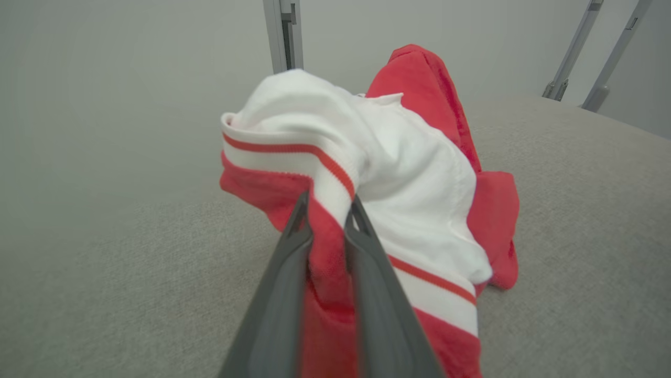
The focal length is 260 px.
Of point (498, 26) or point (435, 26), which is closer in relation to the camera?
point (435, 26)

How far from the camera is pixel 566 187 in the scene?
26.3 cm

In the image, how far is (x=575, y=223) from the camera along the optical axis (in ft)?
0.72

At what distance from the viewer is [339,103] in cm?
9.6

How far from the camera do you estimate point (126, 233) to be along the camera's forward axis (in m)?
0.22

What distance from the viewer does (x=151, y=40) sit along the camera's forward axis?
1.279 ft

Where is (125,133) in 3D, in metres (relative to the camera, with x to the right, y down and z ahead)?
(-0.375, -0.088, 0.447)

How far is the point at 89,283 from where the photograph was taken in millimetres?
178

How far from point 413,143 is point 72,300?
24.6 cm

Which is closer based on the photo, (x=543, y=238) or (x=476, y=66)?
(x=543, y=238)

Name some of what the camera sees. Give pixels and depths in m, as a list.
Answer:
- garment (409, 174): 0.119 m

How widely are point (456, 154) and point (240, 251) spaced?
0.545 feet

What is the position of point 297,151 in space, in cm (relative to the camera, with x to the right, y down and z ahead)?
(-1.4, -1.1, 9.3)

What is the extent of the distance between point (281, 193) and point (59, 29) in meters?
0.49

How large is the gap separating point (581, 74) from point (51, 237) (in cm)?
139.3

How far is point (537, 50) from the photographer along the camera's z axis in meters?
0.78

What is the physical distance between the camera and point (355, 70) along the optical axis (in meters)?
0.57

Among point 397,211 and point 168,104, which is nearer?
point 397,211
